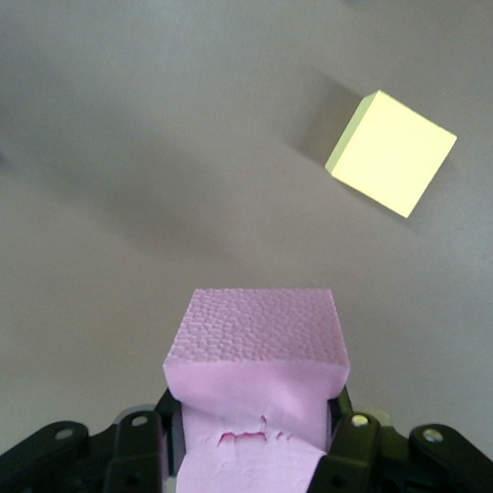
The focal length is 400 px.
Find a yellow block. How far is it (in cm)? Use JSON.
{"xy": [389, 153], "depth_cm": 25.9}
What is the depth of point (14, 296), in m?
0.37
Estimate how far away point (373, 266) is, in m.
0.35
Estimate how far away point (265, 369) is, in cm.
14.0
